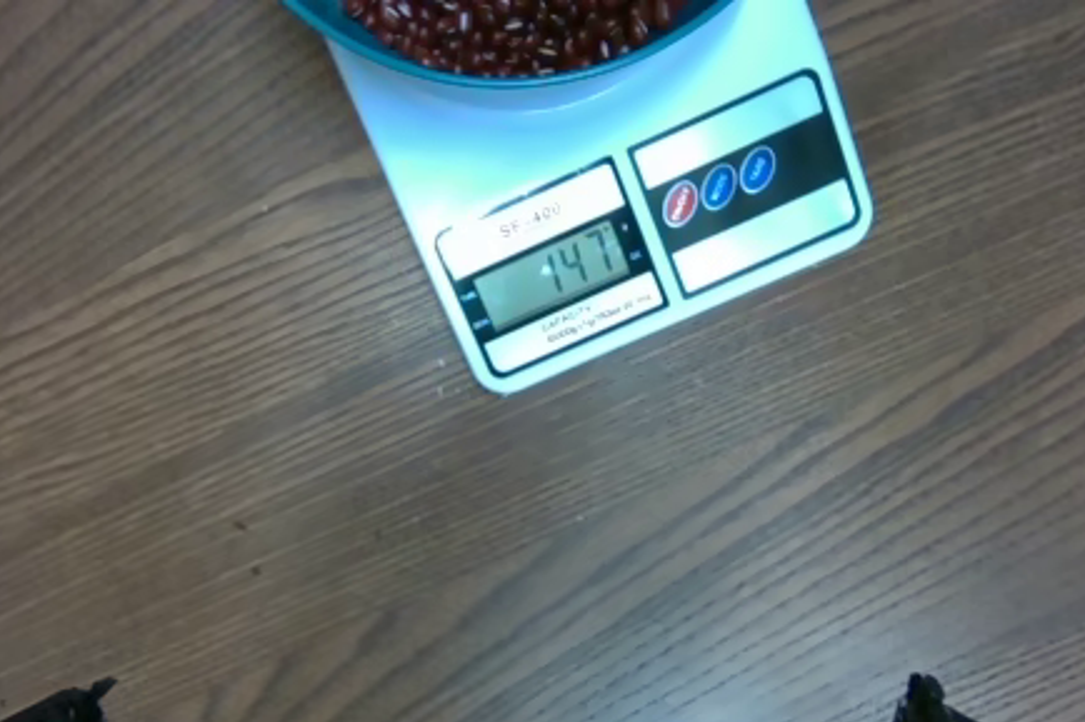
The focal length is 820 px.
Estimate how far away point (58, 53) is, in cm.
30.1
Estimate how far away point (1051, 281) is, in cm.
29.9
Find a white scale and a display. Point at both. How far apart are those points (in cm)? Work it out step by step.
White scale: pixel (633, 191), depth ≈ 28.2 cm
Display: pixel (576, 263), depth ≈ 28.8 cm
Offset across the image ≈ 3.1 cm
Depth offset = 28.8 - 28.2 = 0.6 cm
Total distance = √(offset across the image² + depth offset²) = √(3.1² + 0.6²) = 3.2 cm
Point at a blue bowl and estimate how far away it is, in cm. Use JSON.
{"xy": [371, 48], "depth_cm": 23.8}
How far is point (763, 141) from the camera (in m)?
0.278
